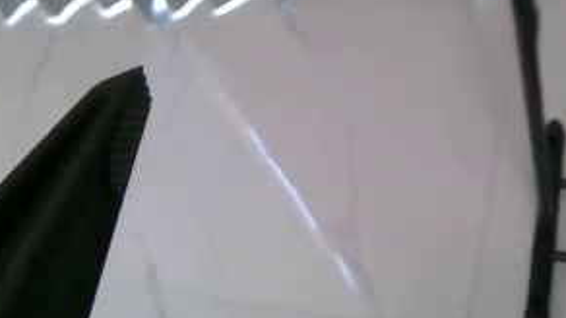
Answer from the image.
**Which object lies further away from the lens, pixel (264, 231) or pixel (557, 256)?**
pixel (264, 231)

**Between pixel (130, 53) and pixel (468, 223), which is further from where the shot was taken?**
pixel (130, 53)

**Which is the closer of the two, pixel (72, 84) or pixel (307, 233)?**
pixel (307, 233)

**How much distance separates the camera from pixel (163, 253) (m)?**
1.35 m

